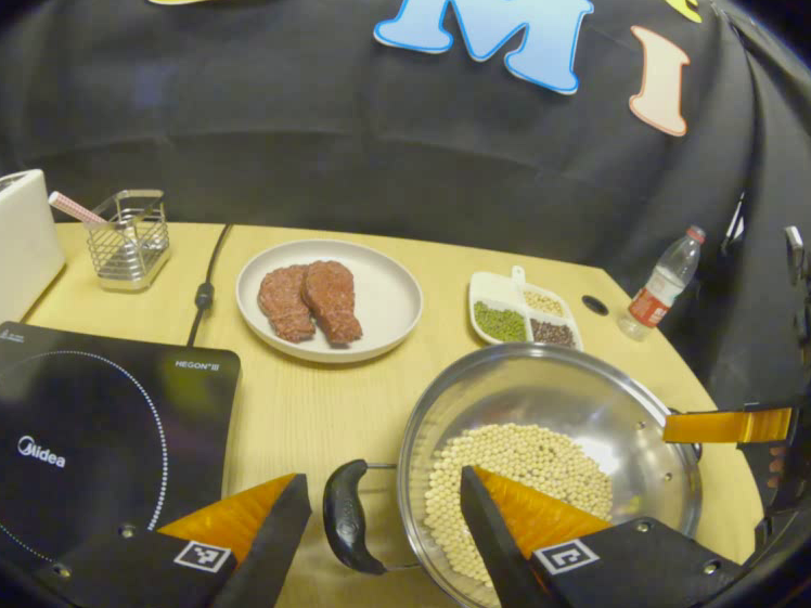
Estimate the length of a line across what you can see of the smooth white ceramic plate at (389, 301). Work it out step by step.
Physical size ≈ 21.1 cm
Edges: (237, 301), (423, 301)
Apparent size = 423 − 237 = 186 px
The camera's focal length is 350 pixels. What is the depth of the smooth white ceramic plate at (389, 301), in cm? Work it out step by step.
Distance = focal length × physical size ÷ apparent size = 350 × 21.1 ÷ 186 = 39.7 cm
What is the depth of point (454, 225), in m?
0.60
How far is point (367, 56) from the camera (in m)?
0.38
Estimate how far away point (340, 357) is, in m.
0.31
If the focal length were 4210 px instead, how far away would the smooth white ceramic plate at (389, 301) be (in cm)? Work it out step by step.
Distance = focal length × physical size ÷ apparent size = 4210 × 21.1 ÷ 186 = 477.6 cm
